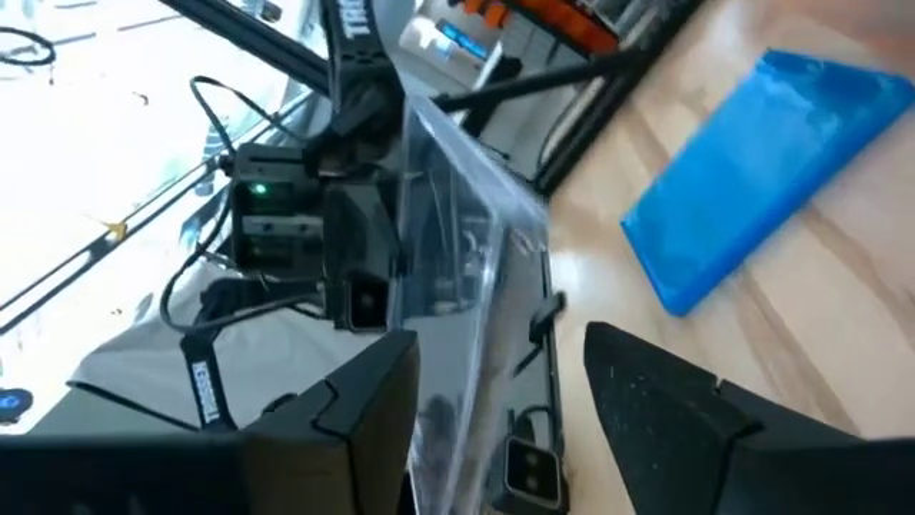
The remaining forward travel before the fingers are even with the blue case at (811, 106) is 20.4cm.
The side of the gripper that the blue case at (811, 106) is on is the right.
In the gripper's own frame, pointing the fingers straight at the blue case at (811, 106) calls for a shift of 20.5cm right and 4.5cm up.
